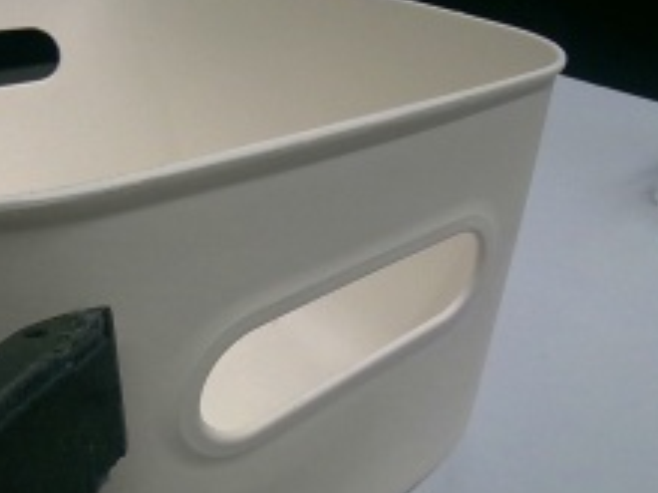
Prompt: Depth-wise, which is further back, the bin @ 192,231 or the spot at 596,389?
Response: the spot at 596,389

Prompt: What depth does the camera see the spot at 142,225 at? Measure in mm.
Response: around 104 millimeters

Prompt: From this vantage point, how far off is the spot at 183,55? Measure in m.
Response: around 0.322 meters

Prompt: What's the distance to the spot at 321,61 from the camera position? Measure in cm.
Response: around 25.7 centimeters

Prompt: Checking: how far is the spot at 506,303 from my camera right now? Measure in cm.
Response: around 33.2 centimeters

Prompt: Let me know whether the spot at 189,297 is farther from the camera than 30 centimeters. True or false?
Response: false

